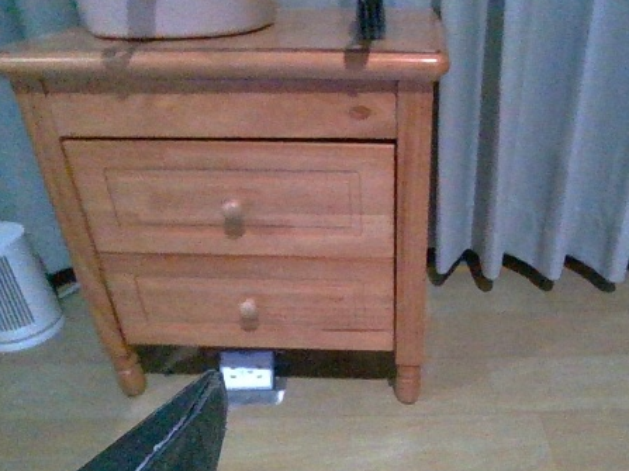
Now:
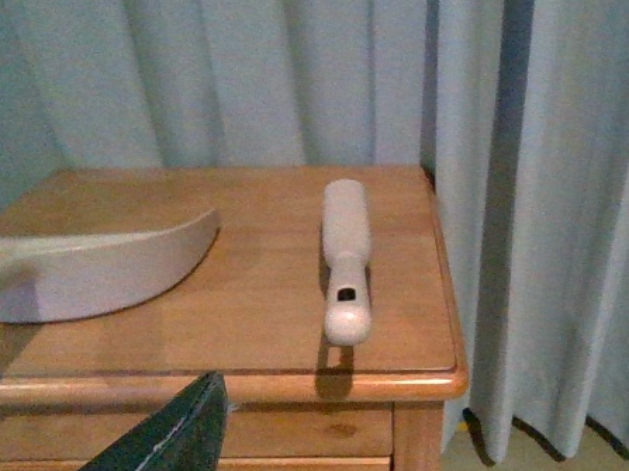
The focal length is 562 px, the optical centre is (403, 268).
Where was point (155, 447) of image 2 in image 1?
on the gripper
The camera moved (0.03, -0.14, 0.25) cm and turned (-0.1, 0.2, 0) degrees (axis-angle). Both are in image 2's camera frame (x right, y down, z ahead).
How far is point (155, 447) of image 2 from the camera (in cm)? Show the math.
In image 1: it moves with the camera, so can't triangulate
Depth by eye ≈ 7.8 cm
